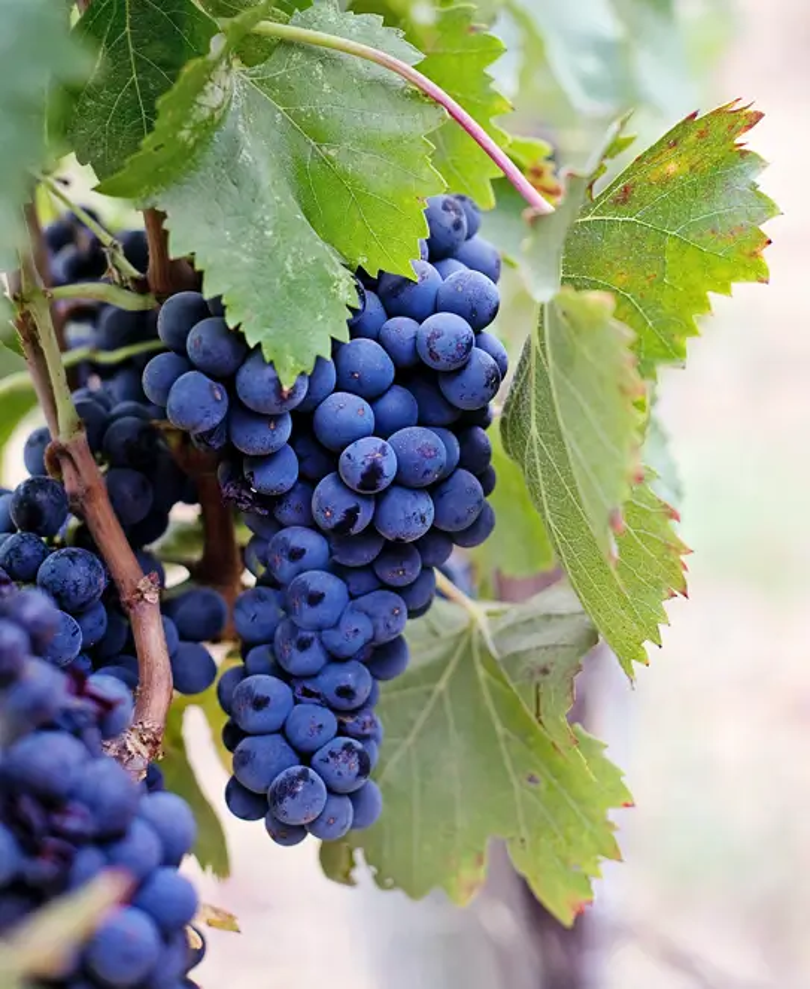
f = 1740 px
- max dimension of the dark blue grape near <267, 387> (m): 0.016
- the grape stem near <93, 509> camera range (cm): 40.5
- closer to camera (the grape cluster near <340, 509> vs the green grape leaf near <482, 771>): grape cluster
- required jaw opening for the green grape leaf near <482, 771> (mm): 97
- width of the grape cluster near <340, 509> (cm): 8.5
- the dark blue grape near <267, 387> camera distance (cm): 39.0
